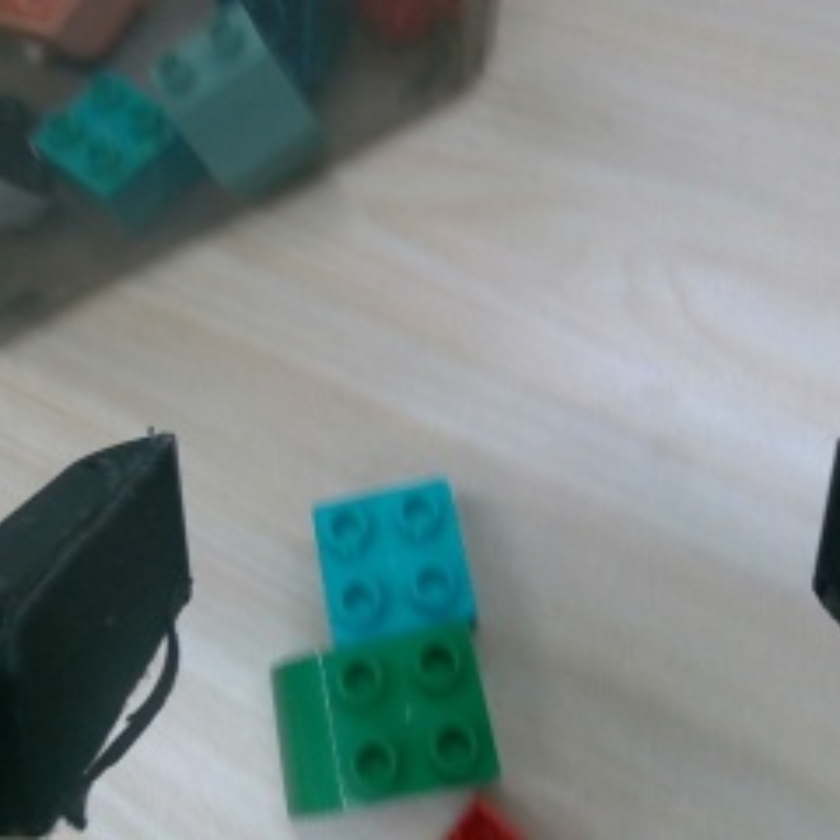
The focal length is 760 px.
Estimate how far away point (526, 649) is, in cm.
17.6
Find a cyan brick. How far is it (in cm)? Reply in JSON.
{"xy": [393, 558], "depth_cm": 16.6}
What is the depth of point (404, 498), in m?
0.167
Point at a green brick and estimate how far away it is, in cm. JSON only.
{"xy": [390, 722], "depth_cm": 15.3}
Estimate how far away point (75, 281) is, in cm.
21.4
